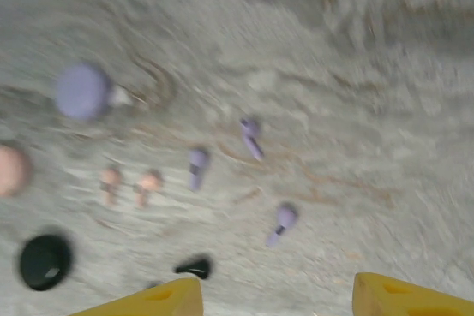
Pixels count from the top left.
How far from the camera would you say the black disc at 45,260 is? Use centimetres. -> ~28.7 centimetres
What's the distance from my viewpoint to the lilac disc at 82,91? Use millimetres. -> ~283 millimetres
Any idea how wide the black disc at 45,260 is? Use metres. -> ~0.044 metres
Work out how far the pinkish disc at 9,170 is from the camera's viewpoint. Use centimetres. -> ~30.1 centimetres
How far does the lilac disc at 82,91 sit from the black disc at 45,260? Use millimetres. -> ~150 millimetres
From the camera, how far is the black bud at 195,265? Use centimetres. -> ~26.2 centimetres
